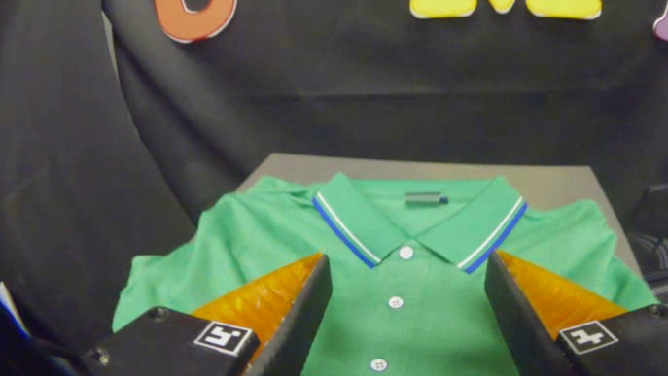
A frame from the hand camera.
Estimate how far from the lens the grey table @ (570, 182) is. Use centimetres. 24.2
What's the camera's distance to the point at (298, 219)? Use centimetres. 25.0
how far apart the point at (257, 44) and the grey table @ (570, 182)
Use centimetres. 63.7
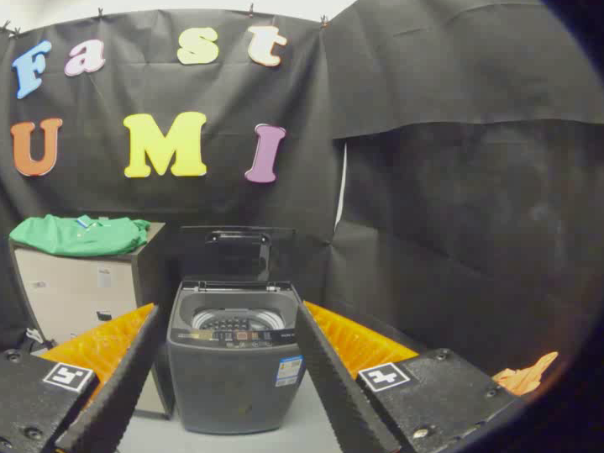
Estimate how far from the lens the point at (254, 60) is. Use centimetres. 100.8
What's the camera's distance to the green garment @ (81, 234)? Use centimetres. 50.1
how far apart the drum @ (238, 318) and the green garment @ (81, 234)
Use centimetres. 54.6
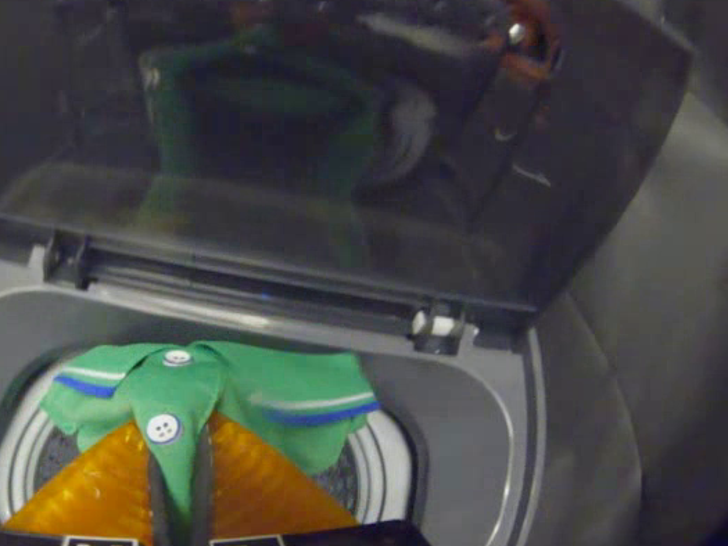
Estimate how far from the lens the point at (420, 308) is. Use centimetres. 25.7
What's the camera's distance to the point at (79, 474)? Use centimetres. 9.0
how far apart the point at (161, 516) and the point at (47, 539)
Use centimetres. 2.9
